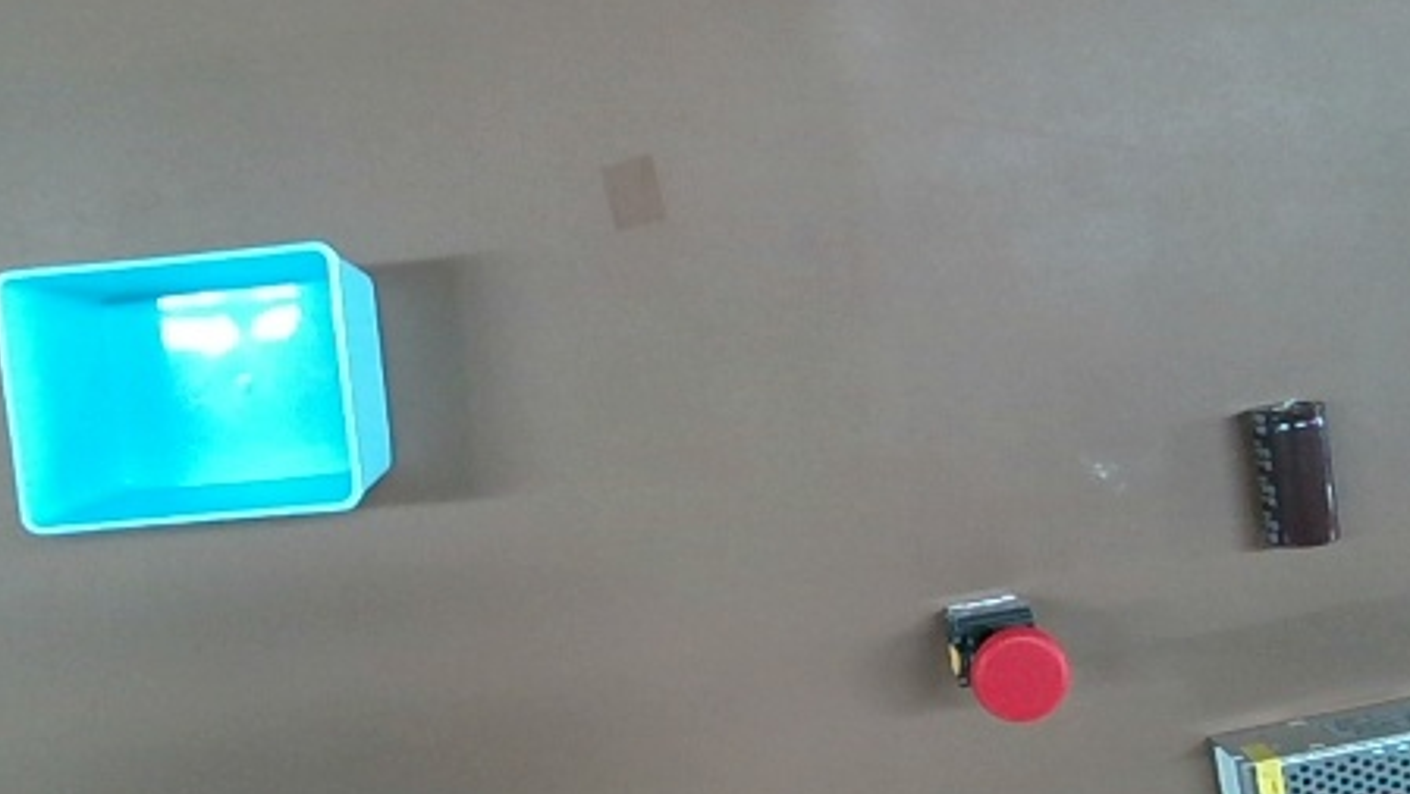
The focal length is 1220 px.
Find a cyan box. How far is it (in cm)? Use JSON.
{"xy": [189, 387], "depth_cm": 56.4}
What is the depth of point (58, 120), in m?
0.555
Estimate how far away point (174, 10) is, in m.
0.549
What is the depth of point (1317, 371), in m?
0.543
